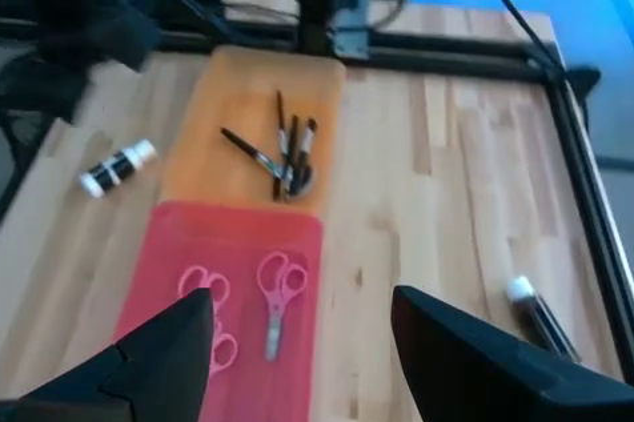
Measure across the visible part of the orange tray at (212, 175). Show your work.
Actual size: about 20.7 cm
Edge pixels: (184, 121), (335, 141)
Size in pixels = sqrt((335 - 184)^2 + (141 - 121)^2) = 152 px
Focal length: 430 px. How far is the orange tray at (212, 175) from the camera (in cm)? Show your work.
Distance = focal length * actual size / size in pixels = 430 * 20.7 / 152 = 58.6 cm
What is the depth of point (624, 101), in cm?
187.8
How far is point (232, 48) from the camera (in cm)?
61.6
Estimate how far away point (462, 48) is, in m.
0.687
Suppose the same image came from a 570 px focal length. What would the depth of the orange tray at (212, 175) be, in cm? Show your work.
Distance = focal length * actual size / size in pixels = 570 * 20.7 / 152 = 77.6 cm
